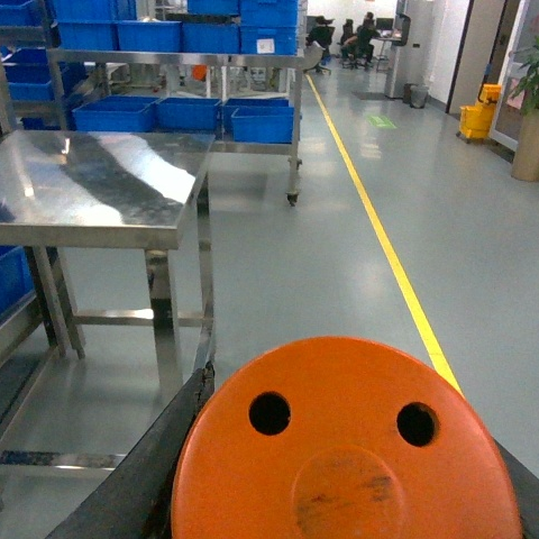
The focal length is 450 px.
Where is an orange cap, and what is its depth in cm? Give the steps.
Pixel: (346, 449)
Edges: (186, 437), (491, 437)
Apparent size = 491 - 186 = 305 px
Actual size ≈ 4.6 cm
Distance = focal length · actual size / apparent size = 450 · 4.6 / 305 = 6.8 cm
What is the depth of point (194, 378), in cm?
8.5
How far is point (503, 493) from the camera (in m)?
0.06
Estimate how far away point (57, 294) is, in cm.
145.8
